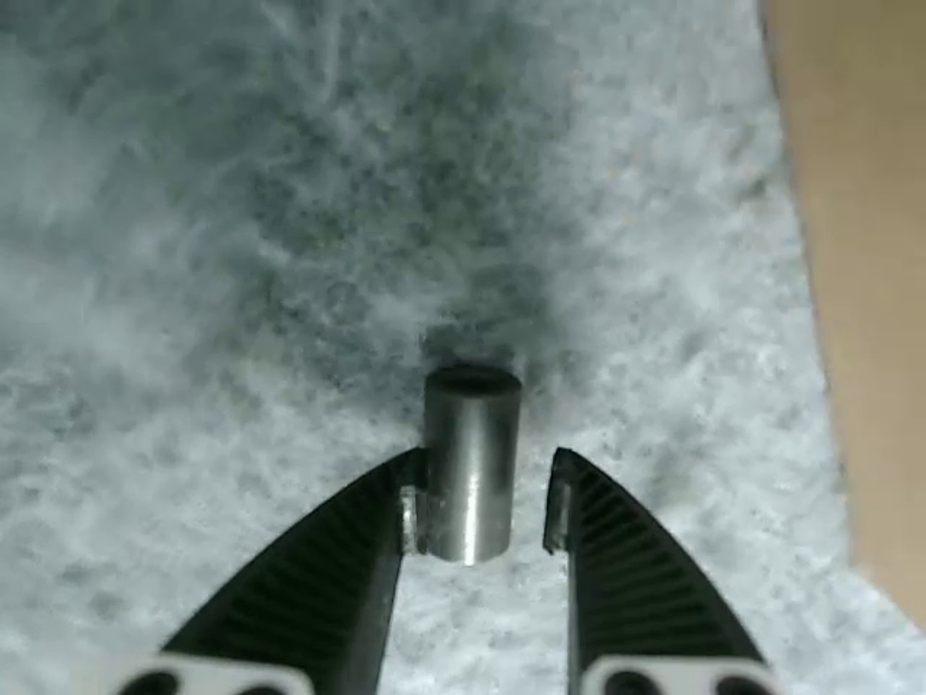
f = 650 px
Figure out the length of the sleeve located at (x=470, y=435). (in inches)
About 1.4 inches.
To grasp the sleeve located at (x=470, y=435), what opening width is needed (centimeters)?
1.6 centimeters wide.
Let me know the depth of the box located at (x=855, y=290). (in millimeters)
117 millimeters from the camera.
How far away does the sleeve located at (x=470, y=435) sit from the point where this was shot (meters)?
Around 0.113 meters.
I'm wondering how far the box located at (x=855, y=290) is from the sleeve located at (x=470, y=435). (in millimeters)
It comes to 73 millimeters.
